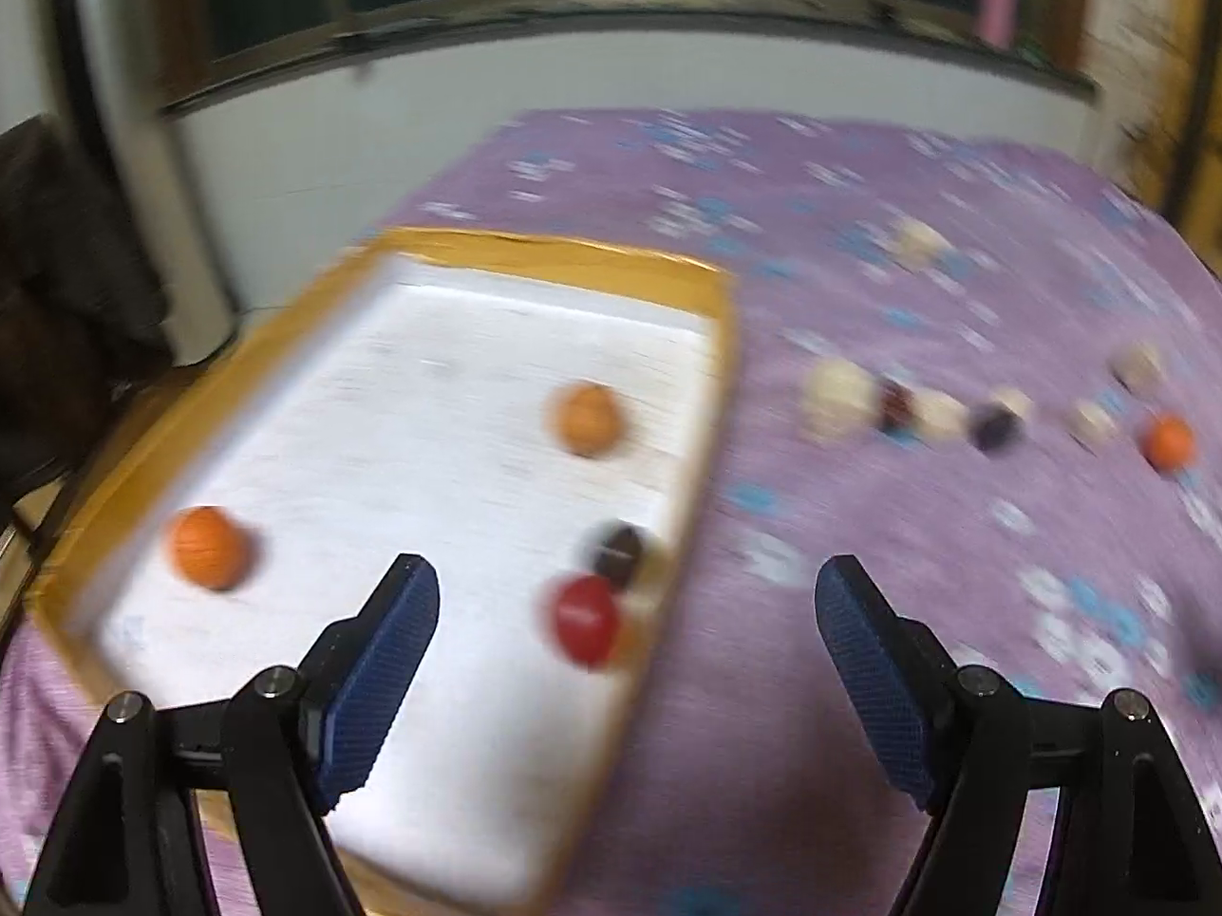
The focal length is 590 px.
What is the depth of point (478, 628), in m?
0.189
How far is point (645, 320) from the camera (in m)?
0.321
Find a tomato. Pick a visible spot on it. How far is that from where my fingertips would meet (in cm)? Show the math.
Where the fingertips would meet: pixel (626, 557), depth ~ 13.1 cm
Tomato: pixel (588, 622), depth ~ 16.6 cm
Forward = object depth - fingertip depth = 16.6 - 13.1 = 3.5 cm
Right of the fingertips ~ -1.1 cm
Down from the fingertips ~ 3.0 cm
Distance = sqrt(forward**2 + right**2 + down**2) = sqrt(3.5**2 + (-1.1)**2 + 3.0**2) = 4.7 cm
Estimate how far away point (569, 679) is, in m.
0.176
